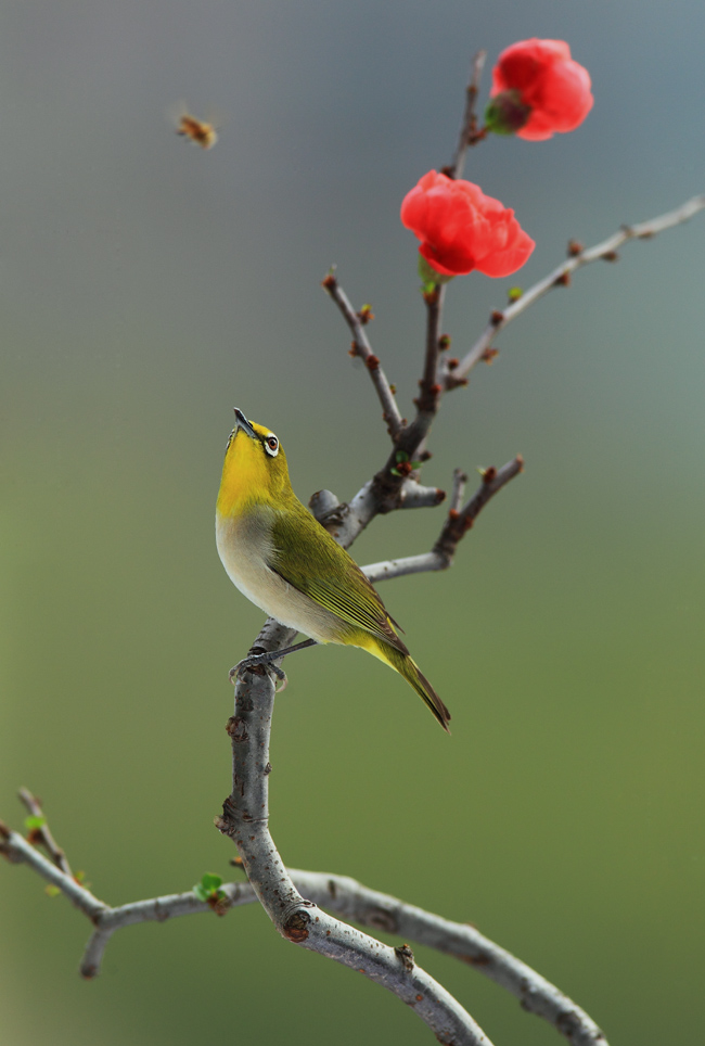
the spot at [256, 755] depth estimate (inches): 12
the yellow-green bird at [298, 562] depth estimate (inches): 13
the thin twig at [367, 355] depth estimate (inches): 14
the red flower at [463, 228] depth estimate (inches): 12
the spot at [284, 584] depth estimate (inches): 13
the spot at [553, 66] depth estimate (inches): 14
